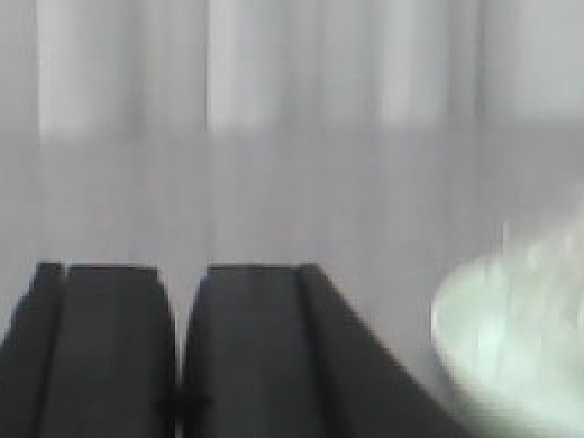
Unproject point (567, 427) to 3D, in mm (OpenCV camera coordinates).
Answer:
(85, 64, 368)

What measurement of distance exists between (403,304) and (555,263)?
0.325 ft

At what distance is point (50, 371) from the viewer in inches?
3.77

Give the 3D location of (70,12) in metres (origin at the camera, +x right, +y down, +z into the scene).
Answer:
(-0.160, -0.149, 0.780)

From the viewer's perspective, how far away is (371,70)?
2.739ft

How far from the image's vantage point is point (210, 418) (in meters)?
0.094

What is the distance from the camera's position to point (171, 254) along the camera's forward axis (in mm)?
566

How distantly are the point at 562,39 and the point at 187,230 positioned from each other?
14.60 inches

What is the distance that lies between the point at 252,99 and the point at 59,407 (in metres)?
0.733

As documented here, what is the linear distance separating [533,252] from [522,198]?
0.634 ft

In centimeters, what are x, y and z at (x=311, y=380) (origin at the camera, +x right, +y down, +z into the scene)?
(0.2, 1.4, 10.0)

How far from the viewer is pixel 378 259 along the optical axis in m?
0.560

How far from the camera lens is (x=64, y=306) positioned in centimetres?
10.7

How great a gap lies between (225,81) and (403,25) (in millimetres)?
137

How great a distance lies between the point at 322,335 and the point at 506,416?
29.6cm

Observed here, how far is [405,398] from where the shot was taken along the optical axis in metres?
0.091

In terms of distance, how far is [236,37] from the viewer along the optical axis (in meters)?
0.798

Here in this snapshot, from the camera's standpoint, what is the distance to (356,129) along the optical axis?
0.816m
